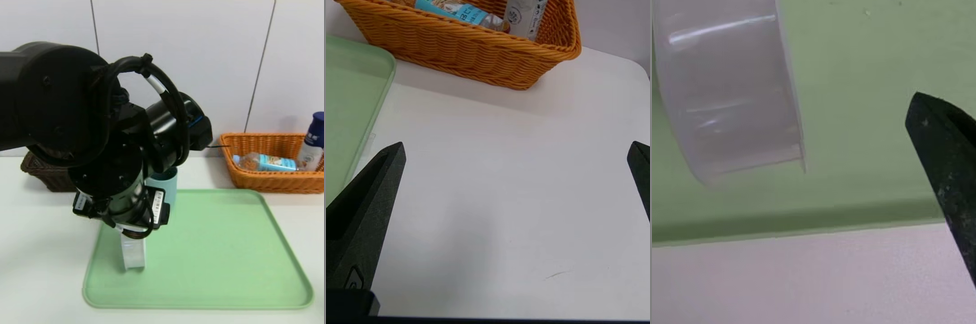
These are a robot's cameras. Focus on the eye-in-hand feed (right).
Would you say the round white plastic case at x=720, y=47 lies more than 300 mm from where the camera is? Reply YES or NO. NO.
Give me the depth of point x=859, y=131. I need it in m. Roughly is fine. 0.25
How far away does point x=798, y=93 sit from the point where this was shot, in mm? 244
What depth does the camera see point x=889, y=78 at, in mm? 248
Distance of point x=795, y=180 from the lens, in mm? 254
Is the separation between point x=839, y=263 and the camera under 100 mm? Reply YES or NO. NO.
